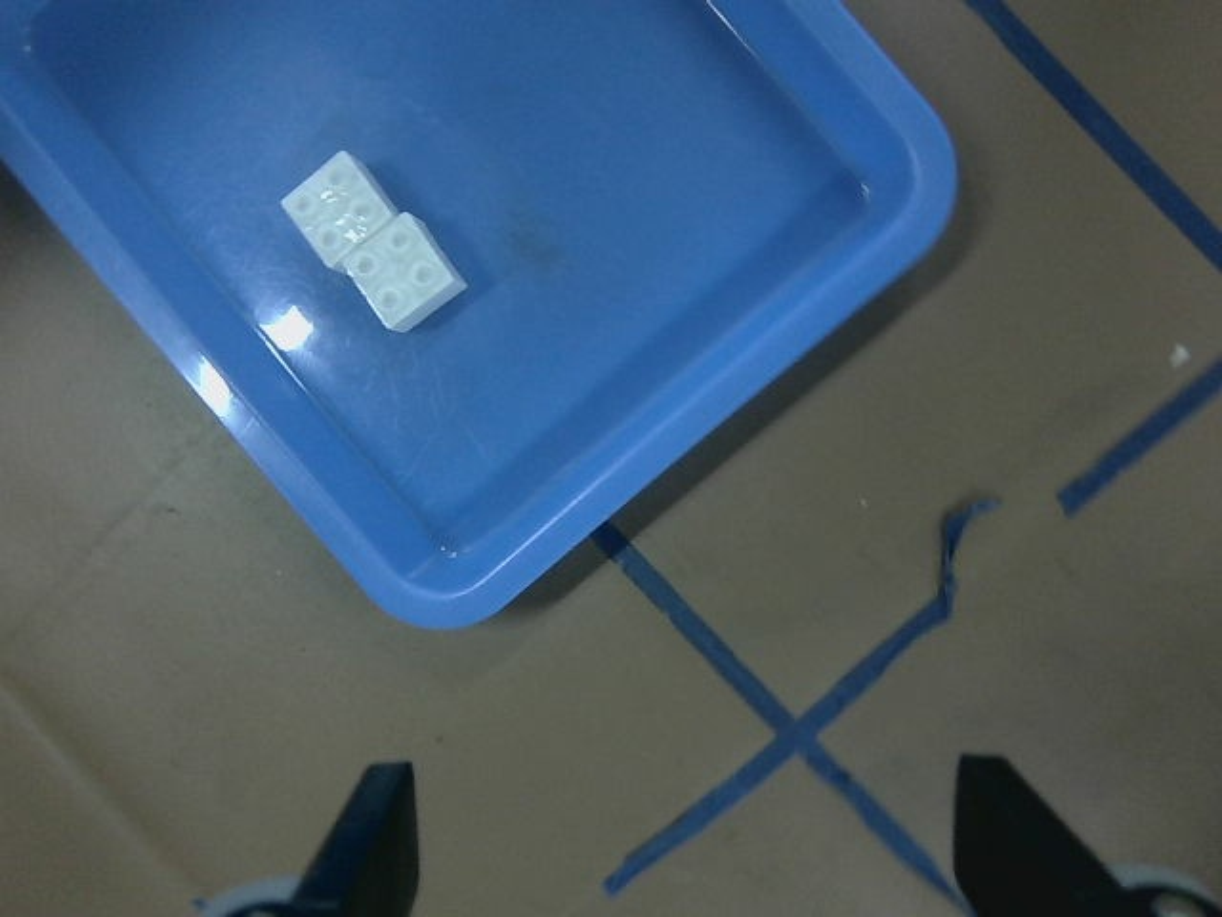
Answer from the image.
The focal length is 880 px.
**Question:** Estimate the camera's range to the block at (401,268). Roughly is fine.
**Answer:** About 33 cm from the camera.

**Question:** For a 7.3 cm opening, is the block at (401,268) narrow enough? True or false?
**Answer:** True.

